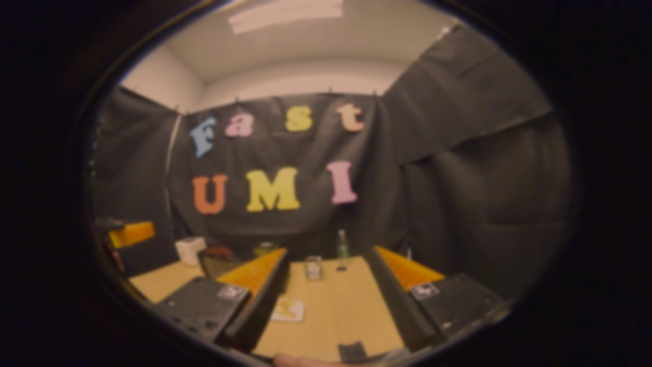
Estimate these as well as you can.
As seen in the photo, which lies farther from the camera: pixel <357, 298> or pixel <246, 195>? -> Pixel <246, 195>.
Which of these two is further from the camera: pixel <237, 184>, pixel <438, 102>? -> Pixel <237, 184>.
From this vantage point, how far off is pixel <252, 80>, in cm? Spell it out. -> One hundred fifty-five centimetres.
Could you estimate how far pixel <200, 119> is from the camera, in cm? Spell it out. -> One hundred eleven centimetres.
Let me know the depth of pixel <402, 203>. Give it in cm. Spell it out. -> One hundred two centimetres.
